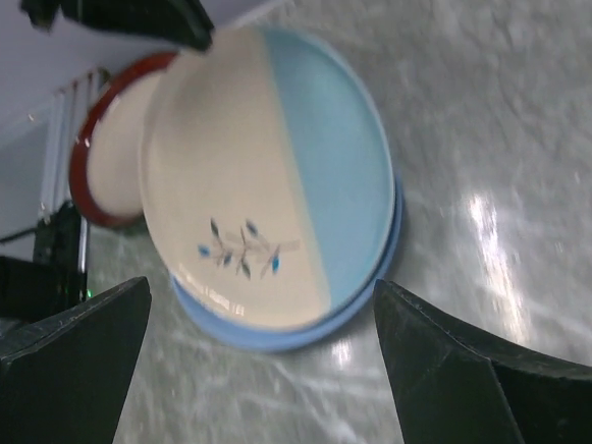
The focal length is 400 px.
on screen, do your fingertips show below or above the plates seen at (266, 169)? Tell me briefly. In the image, the fingertips are below the plates seen at (266, 169).
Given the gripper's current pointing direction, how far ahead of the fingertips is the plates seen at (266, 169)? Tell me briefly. About 0.133m along the axis.
